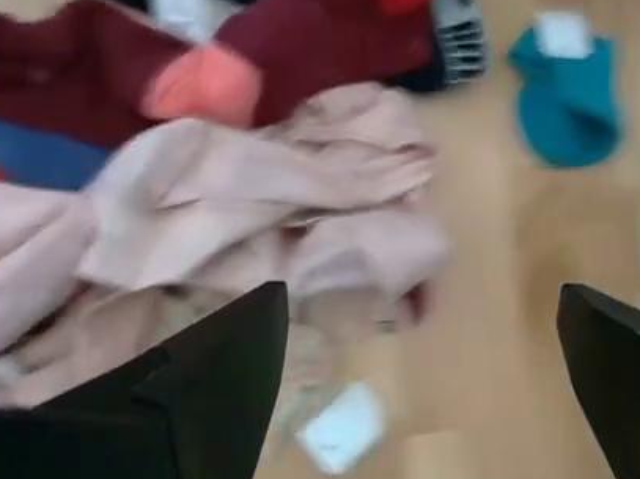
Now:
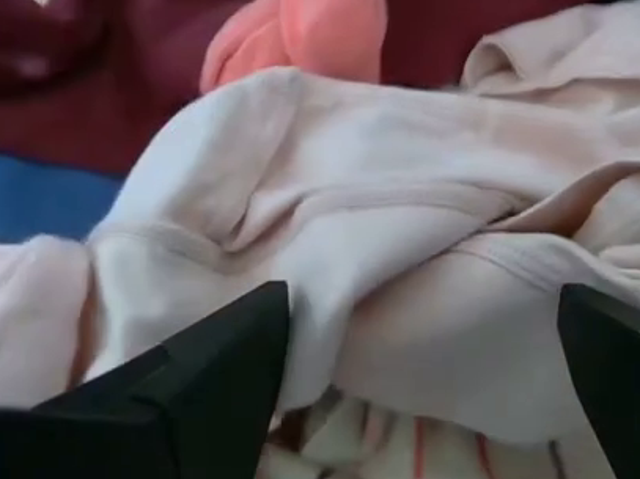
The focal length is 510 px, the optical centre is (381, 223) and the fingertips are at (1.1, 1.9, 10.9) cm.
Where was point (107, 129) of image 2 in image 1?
[80, 113]
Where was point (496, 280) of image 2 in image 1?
[286, 248]
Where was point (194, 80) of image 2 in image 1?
[140, 95]
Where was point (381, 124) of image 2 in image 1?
[245, 158]
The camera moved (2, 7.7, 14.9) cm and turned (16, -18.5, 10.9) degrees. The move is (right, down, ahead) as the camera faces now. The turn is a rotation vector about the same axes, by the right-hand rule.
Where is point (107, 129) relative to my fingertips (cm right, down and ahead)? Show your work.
Match in image 1: (80, 113)
Lens distortion: small
Corrected for the turn = (80, 113) rotated by (-16, 18.5, -10.9) degrees = (273, 299)
Parallax in y = 299 - 129 = 170 px
Pixels from centre = 299 - 223 = 76 px
Depth = (focal length × move down - pixels from centre × move ahead) / parallax = (510 × 7.7 - 76 × 14.9) / 170 = (3927 - 1132.4) / 170 = 2794.6 / 170 = 16.4 cm
Right of the camera = (x - centre x) × depth / focal length = (107 - 381) × 16.4 / 510 = -8.8 cm
Down from the camera = (y - centre y) × depth / focal length = (129 - 223) × 16.4 / 510 = -3.0 cm
From the fingertips = (right, down, depth) - fingertips = (-8.8, -3.0, 16.4) - (1.1, 1.9, 10.9) = (-9.9, -4.9, 5.5) cm
Is that point where the fingertips would close? no
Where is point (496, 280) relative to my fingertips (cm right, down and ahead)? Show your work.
Match in image 1: (286, 248)
Lens distortion: small
Corrected for the turn = (286, 248) rotated by (-16, 18.5, -10.9) degrees = (473, 399)
Parallax in y = 399 - 280 = 119 px
Pixels from centre = 399 - 223 = 176 px
Depth = (focal length × move down - pixels from centre × move ahead) / parallax = (510 × 7.7 - 176 × 14.9) / 119 = (3927 - 2622.4) / 119 = 1304.6 / 119 = 11.0 cm
Right of the camera = (x - centre x) × depth / focal length = (496 - 381) × 11.0 / 510 = 2.5 cm
Down from the camera = (y - centre y) × depth / focal length = (280 - 223) × 11.0 / 510 = 1.2 cm
From the fingertips = (right, down, depth) - fingertips = (2.5, 1.2, 11.0) - (1.1, 1.9, 10.9) = (1.4, -0.7, 0.1) cm
Is that point where the fingertips would close? yes
